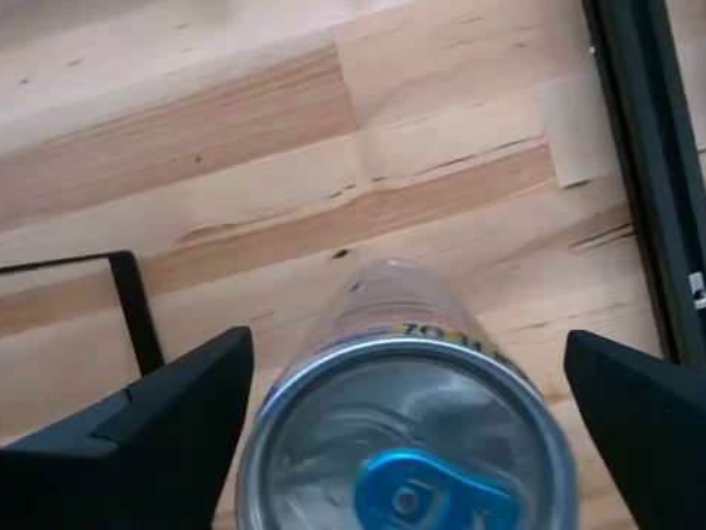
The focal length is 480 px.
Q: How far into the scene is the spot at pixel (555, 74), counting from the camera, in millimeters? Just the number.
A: 191
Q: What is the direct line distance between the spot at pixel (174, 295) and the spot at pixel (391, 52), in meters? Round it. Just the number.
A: 0.14
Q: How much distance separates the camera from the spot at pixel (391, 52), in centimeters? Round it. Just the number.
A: 19
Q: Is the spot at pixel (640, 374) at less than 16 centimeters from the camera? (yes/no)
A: Yes.
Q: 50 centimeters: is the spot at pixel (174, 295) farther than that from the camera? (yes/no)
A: No.
